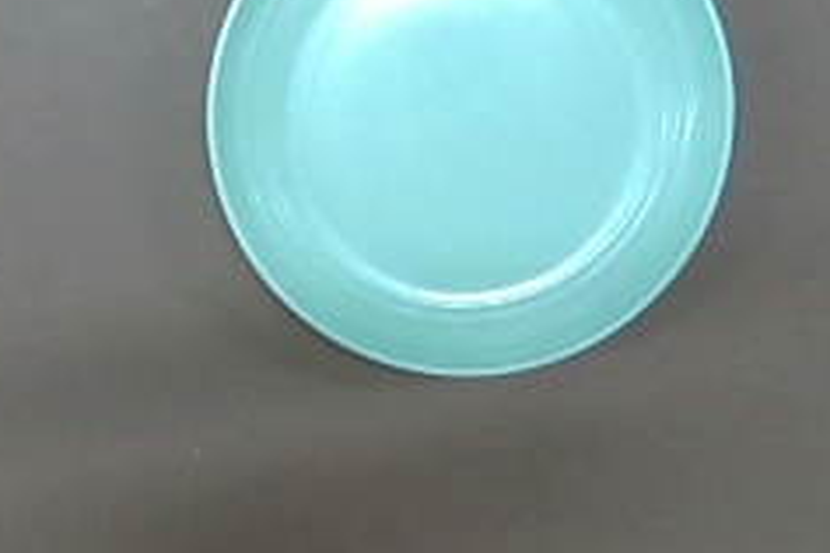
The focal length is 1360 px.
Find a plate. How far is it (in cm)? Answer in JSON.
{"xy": [474, 85], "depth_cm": 52.5}
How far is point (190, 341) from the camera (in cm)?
54.6
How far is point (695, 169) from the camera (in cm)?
51.6
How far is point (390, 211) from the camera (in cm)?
53.2
